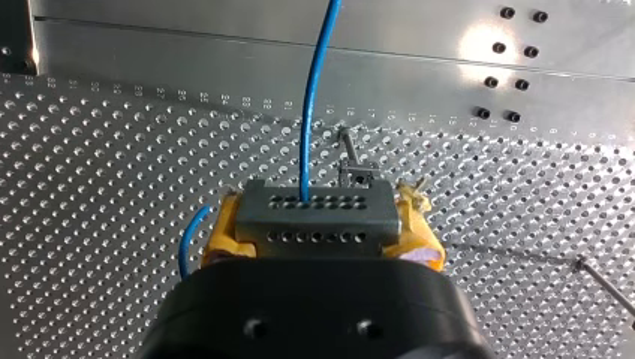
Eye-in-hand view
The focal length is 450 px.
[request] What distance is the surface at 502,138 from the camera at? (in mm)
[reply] about 445 millimeters
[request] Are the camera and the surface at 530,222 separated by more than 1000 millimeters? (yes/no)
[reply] no
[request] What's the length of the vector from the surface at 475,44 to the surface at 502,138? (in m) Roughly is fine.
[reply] about 0.10 meters
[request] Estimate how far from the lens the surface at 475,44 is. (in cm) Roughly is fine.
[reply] about 41 centimeters
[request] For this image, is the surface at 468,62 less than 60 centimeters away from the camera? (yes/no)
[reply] yes
